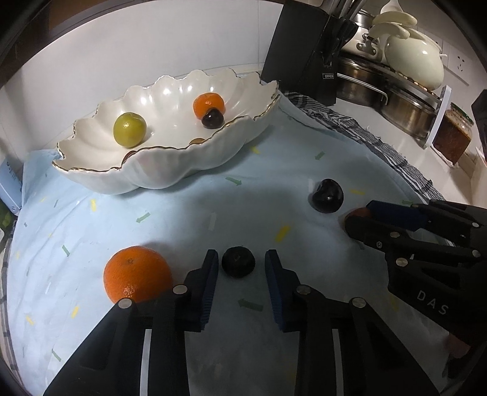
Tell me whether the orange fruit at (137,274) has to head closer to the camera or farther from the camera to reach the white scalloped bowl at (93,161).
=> Farther
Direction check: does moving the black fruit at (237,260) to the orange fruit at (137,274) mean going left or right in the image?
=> Left
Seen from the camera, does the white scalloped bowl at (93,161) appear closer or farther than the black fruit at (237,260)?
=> Farther
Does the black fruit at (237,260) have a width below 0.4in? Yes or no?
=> No
